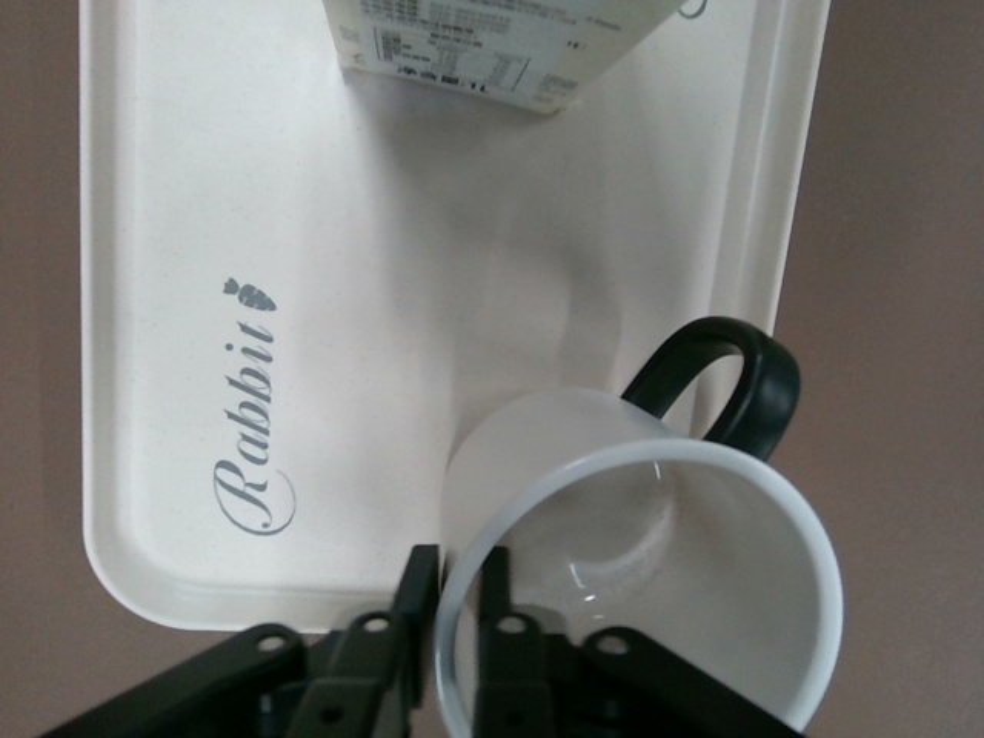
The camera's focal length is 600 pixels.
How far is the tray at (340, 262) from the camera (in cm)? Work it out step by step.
Physical size ≈ 22.7 cm
Edge pixels: (82, 315), (774, 315)
Size in pixels = 774 − 82 = 692 px
Depth = focal length × physical size / size in pixels = 600 × 22.7 / 692 = 19.7 cm
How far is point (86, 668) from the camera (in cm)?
21.0
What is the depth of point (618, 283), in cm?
20.5
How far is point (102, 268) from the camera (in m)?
0.185
